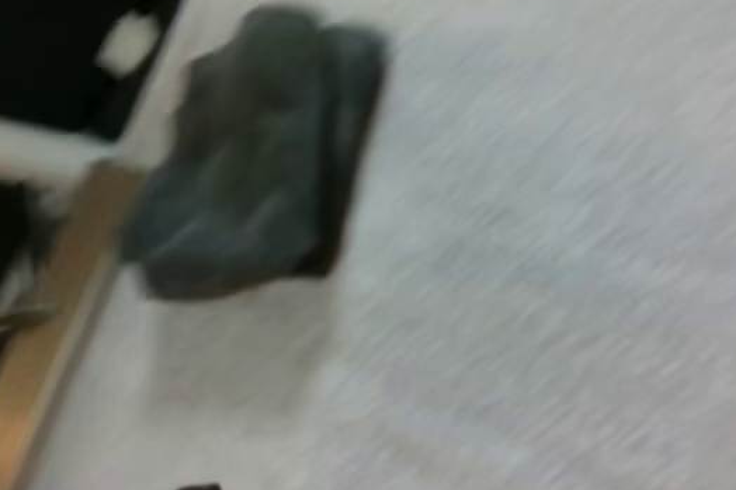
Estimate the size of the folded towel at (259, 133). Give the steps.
Real size ≈ 18.5 cm
Opposite edges: (216, 297), (293, 5)
Size in pixels = sqrt((293 - 216)^2 + (297 - 5)^2) = 302 px
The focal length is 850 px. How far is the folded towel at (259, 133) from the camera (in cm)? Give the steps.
Depth = focal length * real size / size in pixels = 850 * 18.5 / 302 = 52.1 cm
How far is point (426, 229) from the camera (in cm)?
46.5
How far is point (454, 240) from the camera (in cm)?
45.1
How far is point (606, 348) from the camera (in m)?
0.382
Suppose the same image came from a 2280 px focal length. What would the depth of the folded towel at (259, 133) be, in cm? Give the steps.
Depth = focal length * real size / size in pixels = 2280 * 18.5 / 302 = 139.7 cm
